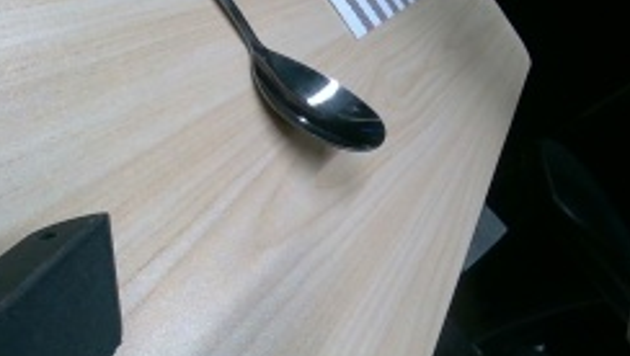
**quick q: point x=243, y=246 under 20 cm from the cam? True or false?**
true

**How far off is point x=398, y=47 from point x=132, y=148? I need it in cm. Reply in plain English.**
They're about 18.5 cm apart.

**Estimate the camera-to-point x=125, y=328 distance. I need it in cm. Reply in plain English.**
Roughly 11.3 cm from the viewpoint.

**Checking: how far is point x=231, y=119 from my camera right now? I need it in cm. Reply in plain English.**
Approximately 16.7 cm.

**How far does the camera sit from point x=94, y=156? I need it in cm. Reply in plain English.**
12.8 cm or so.

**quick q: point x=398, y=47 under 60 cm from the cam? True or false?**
true

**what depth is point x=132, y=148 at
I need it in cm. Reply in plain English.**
13.6 cm.

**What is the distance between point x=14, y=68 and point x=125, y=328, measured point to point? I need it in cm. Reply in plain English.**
Just about 6.2 cm.

